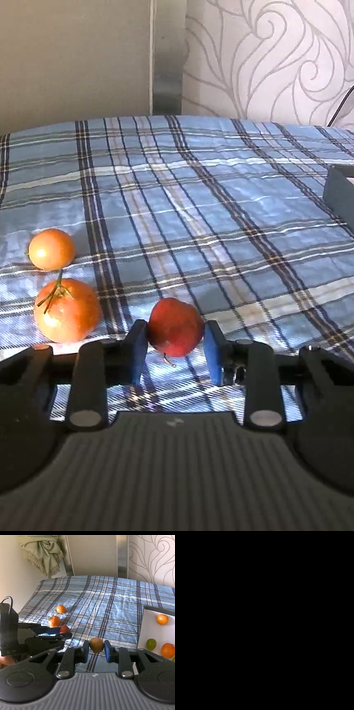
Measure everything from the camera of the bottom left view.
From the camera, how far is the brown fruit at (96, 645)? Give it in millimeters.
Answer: It's roughly 130 mm from the lens.
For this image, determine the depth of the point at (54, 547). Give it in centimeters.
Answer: The camera is 48.5 cm from the point at (54, 547).
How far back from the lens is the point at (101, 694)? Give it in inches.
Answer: About 1.7 in.
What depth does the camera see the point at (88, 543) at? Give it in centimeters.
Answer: It's about 47.3 cm away.
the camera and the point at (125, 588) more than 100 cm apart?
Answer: nope
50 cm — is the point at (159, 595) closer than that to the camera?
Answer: yep
